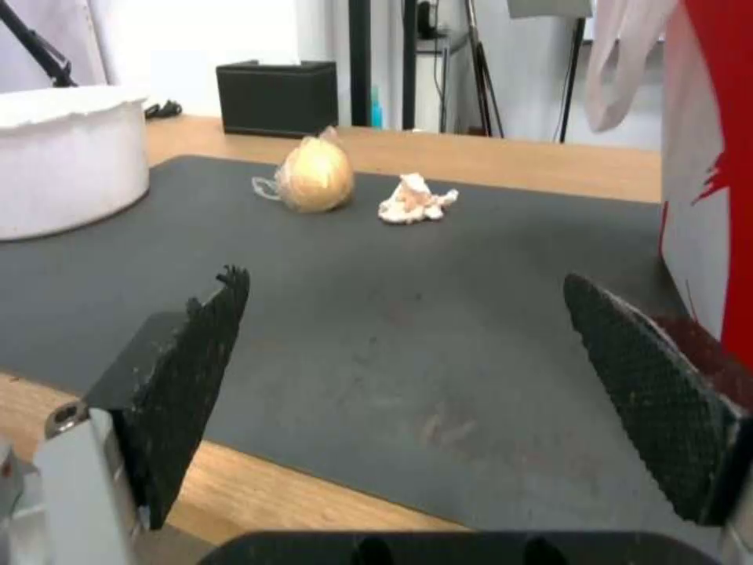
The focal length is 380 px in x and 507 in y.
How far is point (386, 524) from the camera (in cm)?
18.2
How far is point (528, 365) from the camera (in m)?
0.259
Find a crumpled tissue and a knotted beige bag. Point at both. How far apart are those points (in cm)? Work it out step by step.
Crumpled tissue: at (416, 198), depth: about 42.9 cm
Knotted beige bag: at (314, 175), depth: about 43.9 cm
Difference across the image: about 11.7 cm
Depth difference = 43.9 - 42.9 = 1.0 cm
Distance = sqrt(difference across the image^2 + depth difference^2) = sqrt(11.7^2 + 1.0^2) = 11.7 cm
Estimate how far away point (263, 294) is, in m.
0.325
